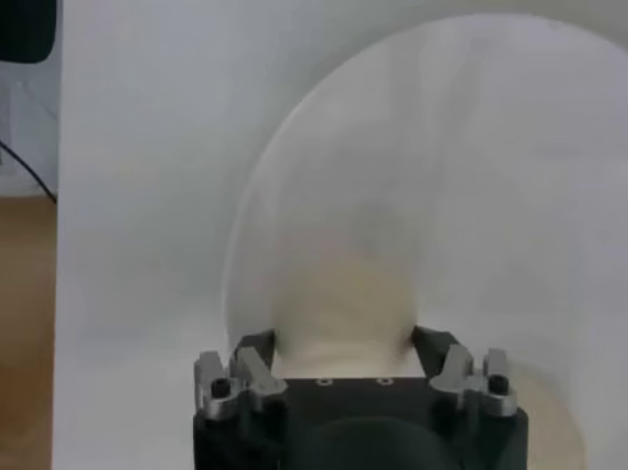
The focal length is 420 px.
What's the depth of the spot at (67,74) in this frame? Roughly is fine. around 0.23 m
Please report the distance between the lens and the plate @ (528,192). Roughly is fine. around 0.25 m
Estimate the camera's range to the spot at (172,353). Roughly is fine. around 0.24 m
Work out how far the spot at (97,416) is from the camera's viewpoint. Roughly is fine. around 0.24 m
